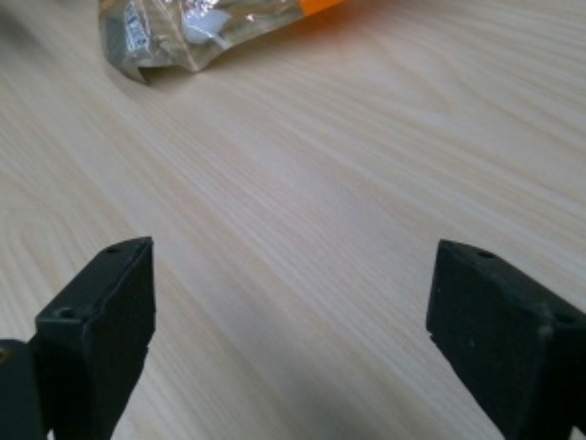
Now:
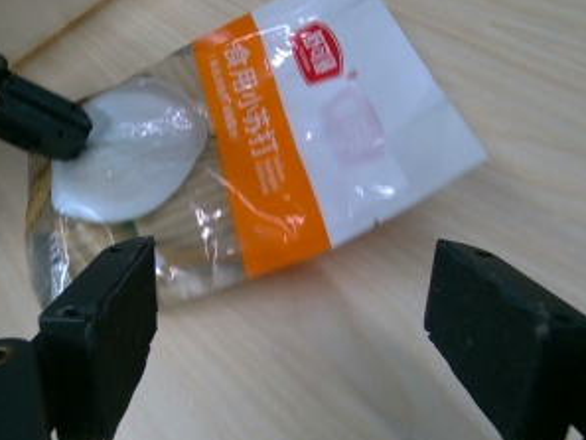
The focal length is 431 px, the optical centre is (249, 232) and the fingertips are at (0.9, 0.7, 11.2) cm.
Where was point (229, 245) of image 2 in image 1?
out of view
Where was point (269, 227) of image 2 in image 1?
out of view
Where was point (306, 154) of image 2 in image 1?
out of view
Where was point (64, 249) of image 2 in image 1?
[142, 16]
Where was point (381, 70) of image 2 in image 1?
out of view
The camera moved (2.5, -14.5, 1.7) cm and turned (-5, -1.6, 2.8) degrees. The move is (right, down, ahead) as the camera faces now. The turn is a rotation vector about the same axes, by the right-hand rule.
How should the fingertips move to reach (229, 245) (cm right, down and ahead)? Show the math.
Same point in image 1: out of view, so can't triangulate
Depth by eye ≈ 18.0 cm
Right of the camera = (x − centre x) × depth / focal length = (229 − 249) × 18.0 / 431 = -0.8 cm
Down from the camera = (y − centre y) × depth / focal length = (245 − 232) × 18.0 / 431 = 0.5 cm
From the fingertips = (right, down, depth) − fingertips = (-0.8, 0.5, 18.0) − (0.9, 0.7, 11.2) = (-1.7, -0.2, 6.8) cm
Is that point where the fingertips would close? no
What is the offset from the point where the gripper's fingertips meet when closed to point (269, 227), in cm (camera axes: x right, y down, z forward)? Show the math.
Same point in image 1: out of view, so can't triangulate
Depth by eye ≈ 17.7 cm
Right of the camera = (x − centre x) × depth / focal length = (269 − 249) × 17.7 / 431 = 0.8 cm
Down from the camera = (y − centre y) × depth / focal length = (227 − 232) × 17.7 / 431 = -0.2 cm
From the fingertips = (right, down, depth) − fingertips = (0.8, -0.2, 17.7) − (0.9, 0.7, 11.2) = (-0.1, -0.9, 6.5) cm
Is that point where the fingertips would close? no
